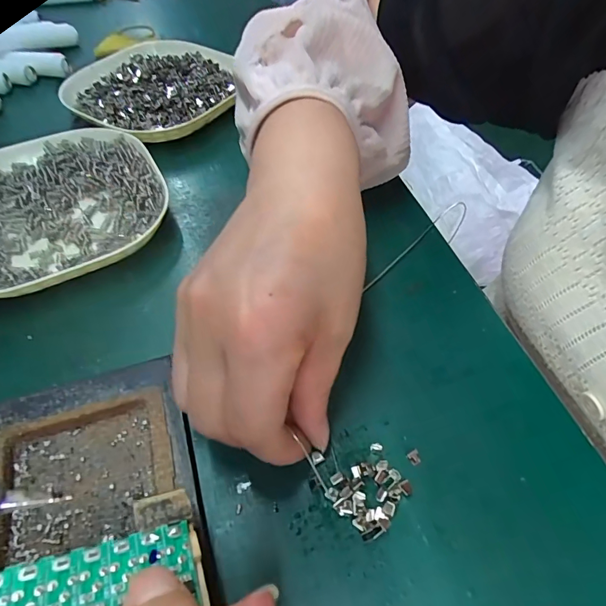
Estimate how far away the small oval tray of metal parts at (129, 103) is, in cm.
36.1
